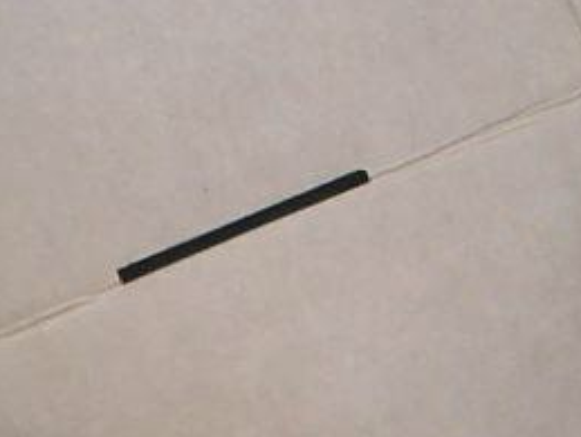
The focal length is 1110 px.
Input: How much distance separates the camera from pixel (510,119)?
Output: Depth: 264 mm.
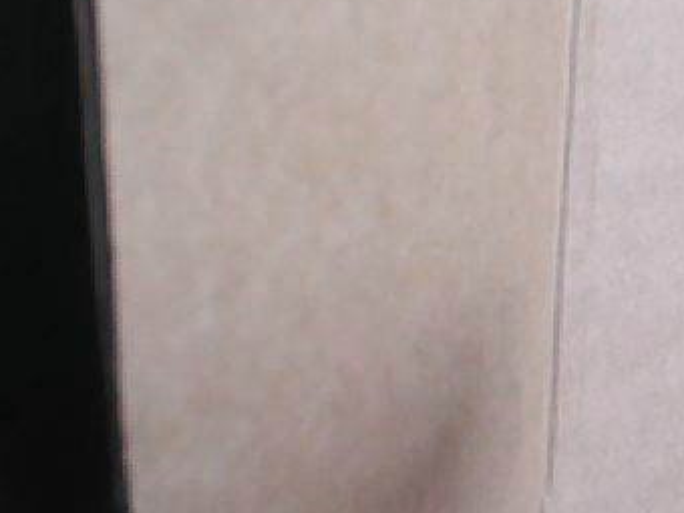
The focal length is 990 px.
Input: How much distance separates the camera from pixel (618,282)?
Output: Depth: 177 mm.
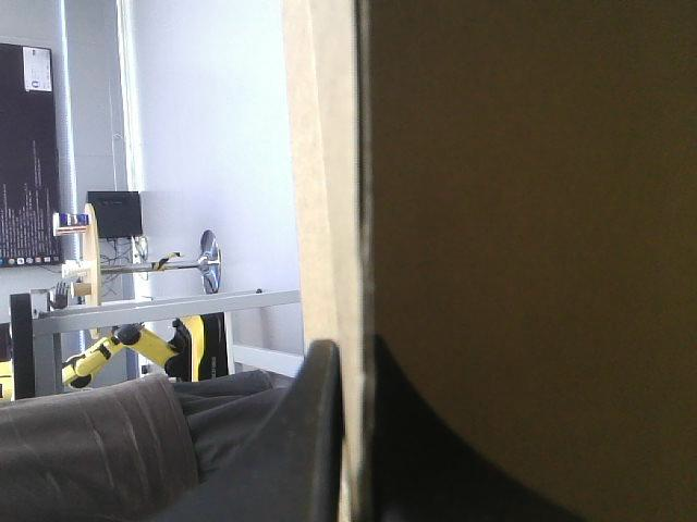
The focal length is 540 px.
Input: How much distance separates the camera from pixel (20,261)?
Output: Depth: 3574 mm.
